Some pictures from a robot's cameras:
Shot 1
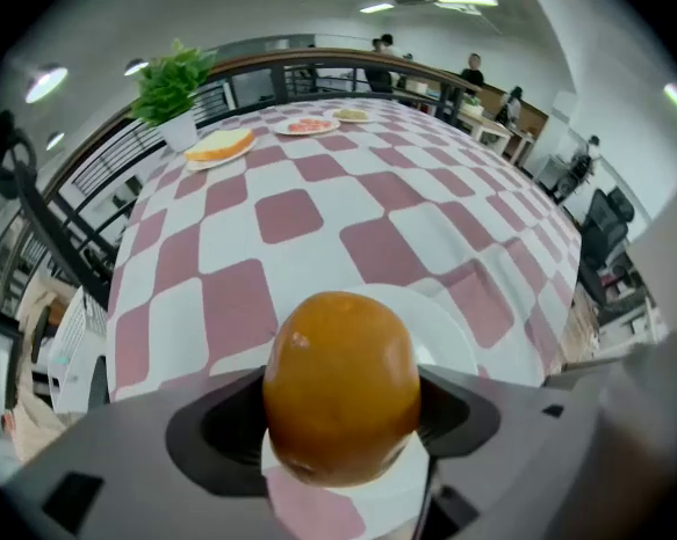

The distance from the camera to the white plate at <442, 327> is 12 cm.
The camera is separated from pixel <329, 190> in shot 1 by 22 cm.
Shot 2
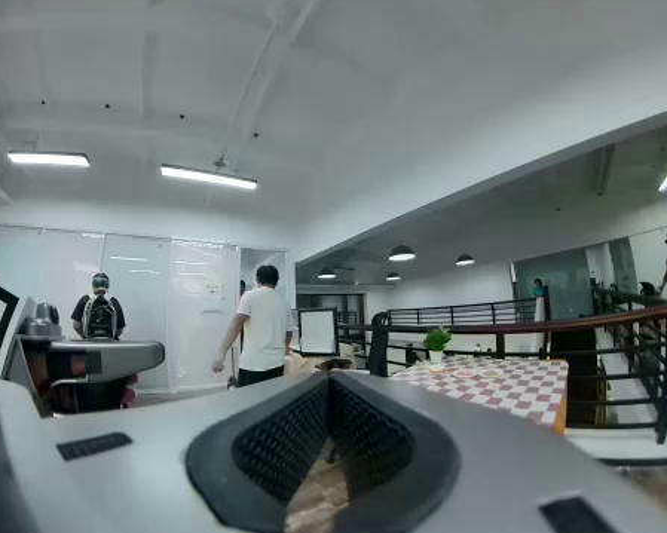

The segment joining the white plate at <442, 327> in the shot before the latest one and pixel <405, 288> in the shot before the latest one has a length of 4 cm.
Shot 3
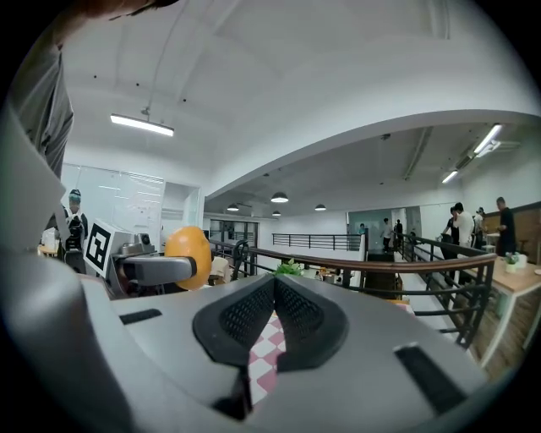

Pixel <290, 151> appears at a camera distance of 141 cm.
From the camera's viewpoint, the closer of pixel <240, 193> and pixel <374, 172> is pixel <374, 172>.
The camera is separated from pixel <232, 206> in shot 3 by 560 cm.
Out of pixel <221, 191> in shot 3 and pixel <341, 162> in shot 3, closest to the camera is pixel <221, 191> in shot 3.
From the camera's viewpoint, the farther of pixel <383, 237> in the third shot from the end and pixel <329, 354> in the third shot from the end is pixel <383, 237> in the third shot from the end.
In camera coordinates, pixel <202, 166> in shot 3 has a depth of 318 cm.
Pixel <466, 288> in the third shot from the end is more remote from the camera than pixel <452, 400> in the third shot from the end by 8 cm.
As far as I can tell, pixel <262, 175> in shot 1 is 24 cm from the camera.
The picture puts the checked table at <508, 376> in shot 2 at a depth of 102 cm.
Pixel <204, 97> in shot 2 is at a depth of 217 cm.
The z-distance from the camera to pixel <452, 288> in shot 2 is 697 cm.
